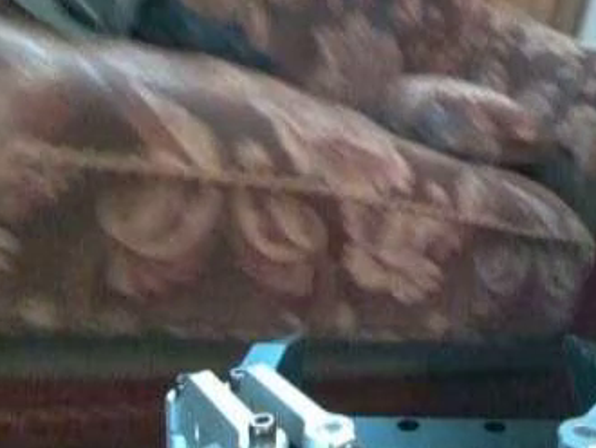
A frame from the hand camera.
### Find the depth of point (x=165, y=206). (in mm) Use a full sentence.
The distance between the lens and point (x=165, y=206) is 755 mm.

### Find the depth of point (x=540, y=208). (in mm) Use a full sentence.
The distance between the lens and point (x=540, y=208) is 1114 mm.

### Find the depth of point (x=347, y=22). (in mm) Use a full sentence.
The distance between the lens and point (x=347, y=22) is 1446 mm.

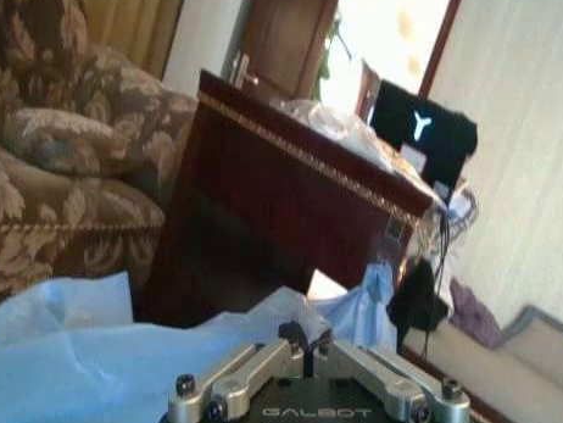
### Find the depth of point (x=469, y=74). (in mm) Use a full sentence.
The distance between the lens and point (x=469, y=74) is 2517 mm.

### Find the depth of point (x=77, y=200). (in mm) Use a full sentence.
The distance between the lens and point (x=77, y=200) is 1028 mm.

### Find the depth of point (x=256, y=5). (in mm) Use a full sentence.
The distance between the lens and point (x=256, y=5) is 2792 mm.

